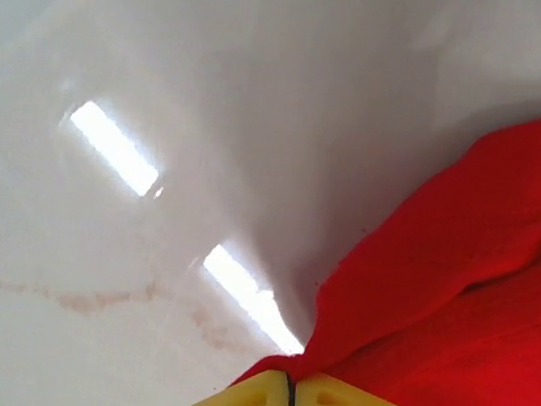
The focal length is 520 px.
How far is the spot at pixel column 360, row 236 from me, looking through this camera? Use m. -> Estimated at 0.115 m.
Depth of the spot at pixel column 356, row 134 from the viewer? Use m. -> That's 0.105 m.
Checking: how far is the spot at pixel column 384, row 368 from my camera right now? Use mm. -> I'd estimate 110 mm.
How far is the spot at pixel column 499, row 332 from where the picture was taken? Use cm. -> About 11.1 cm from the camera.
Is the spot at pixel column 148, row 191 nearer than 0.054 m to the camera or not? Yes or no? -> no
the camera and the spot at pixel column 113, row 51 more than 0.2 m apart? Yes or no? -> no
